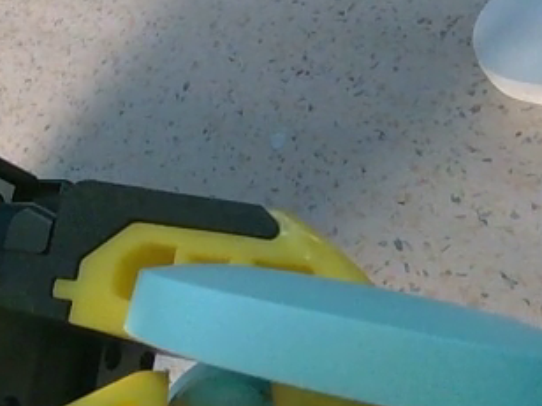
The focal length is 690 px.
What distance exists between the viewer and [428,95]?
272 millimetres

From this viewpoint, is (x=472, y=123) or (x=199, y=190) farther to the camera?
(x=199, y=190)

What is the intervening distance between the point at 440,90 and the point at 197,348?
8.56 inches

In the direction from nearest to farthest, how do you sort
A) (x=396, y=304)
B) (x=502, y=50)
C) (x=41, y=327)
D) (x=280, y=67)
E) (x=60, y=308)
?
1. (x=396, y=304)
2. (x=60, y=308)
3. (x=41, y=327)
4. (x=502, y=50)
5. (x=280, y=67)

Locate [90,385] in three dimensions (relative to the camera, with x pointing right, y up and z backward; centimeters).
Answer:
(-4.1, -4.1, -15.5)

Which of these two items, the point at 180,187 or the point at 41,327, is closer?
the point at 41,327

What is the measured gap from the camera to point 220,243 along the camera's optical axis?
0.118 meters

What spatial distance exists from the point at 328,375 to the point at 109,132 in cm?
30.1

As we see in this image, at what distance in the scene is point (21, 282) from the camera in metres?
0.120

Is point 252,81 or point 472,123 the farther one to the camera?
point 252,81

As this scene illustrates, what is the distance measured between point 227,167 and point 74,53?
0.456 ft

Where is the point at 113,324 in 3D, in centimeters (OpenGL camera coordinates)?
(-2.6, -2.0, -11.5)

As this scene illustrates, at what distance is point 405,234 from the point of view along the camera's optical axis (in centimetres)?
26.1

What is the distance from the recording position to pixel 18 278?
120 millimetres

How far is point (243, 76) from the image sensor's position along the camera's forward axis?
32.0 centimetres

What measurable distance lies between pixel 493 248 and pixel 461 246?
0.011m

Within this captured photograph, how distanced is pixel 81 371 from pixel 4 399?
0.86 inches

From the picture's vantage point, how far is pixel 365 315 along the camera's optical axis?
0.073 metres

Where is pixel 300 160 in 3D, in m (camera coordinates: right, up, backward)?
(0.012, 0.018, -0.292)

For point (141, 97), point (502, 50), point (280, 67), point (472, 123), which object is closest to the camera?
point (502, 50)

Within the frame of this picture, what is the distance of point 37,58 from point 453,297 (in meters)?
0.282

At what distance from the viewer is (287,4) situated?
319 millimetres

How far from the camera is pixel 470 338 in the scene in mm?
71
